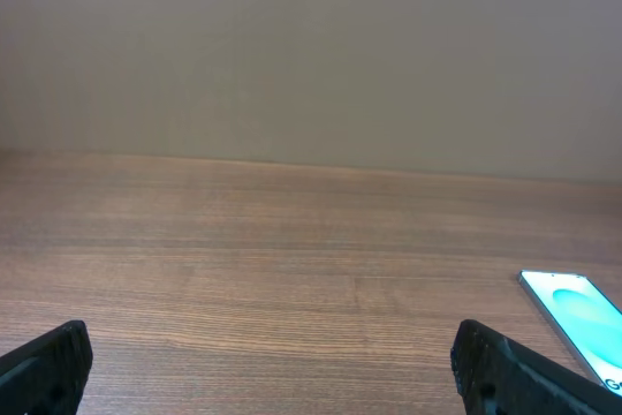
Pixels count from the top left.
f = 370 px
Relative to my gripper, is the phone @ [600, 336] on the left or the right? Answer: right
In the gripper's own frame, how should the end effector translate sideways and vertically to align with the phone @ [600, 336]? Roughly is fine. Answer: right 11 inches / down 7 inches
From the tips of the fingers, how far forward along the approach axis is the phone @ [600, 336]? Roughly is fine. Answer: 7 inches
